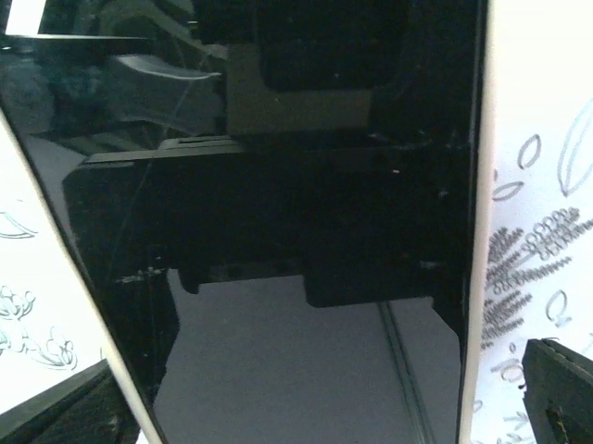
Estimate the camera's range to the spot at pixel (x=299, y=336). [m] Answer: 0.087 m
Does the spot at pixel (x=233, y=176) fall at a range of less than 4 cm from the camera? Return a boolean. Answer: false
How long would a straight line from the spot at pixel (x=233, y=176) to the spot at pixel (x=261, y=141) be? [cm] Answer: 0.8 cm
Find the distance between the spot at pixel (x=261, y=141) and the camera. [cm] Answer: 6.9 cm
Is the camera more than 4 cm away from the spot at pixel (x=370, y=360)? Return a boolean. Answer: true
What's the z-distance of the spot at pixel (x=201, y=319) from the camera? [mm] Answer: 84 mm
